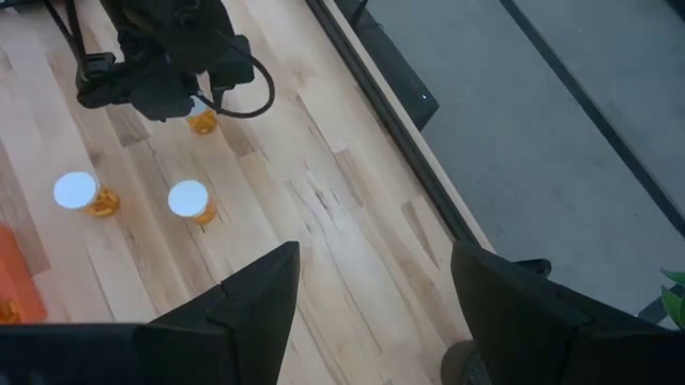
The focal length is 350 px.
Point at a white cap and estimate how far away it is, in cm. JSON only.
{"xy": [75, 191], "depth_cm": 39.6}
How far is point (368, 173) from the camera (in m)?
0.522
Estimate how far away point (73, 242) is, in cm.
44.1
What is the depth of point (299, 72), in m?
0.555
